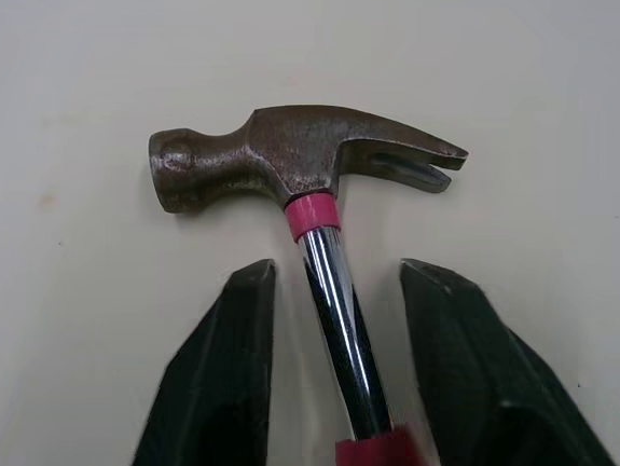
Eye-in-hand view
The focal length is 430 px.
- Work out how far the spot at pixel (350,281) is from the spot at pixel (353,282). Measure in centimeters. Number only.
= 0.6
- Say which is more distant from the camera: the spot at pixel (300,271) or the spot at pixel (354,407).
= spot at pixel (300,271)
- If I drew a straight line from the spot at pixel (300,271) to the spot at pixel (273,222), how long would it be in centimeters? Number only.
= 1.4
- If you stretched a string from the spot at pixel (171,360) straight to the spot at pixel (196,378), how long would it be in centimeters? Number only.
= 0.8
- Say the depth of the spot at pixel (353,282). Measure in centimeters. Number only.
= 10.2
